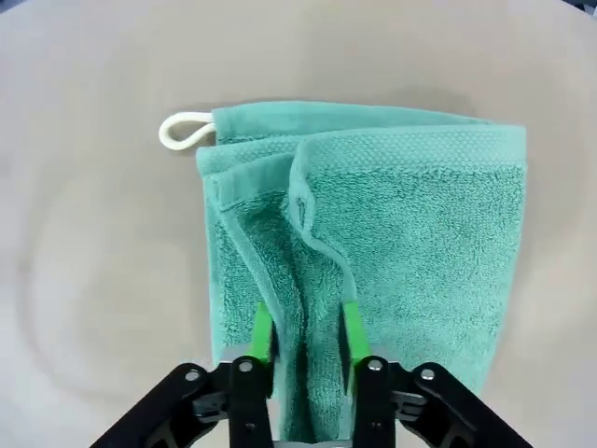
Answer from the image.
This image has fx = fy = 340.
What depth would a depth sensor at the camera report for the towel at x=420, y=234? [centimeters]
Its depth is about 15.2 centimetres.

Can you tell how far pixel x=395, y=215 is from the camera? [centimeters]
Approximately 15.1 centimetres.

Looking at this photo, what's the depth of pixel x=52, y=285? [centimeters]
It's about 21.1 centimetres away.

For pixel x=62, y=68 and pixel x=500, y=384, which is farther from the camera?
Pixel x=500, y=384, by depth.

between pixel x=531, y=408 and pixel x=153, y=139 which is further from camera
Pixel x=531, y=408, I'd say.

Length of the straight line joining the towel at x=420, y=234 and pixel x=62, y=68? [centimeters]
They're about 24.0 centimetres apart.

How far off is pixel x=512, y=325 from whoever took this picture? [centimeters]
Approximately 20.0 centimetres.

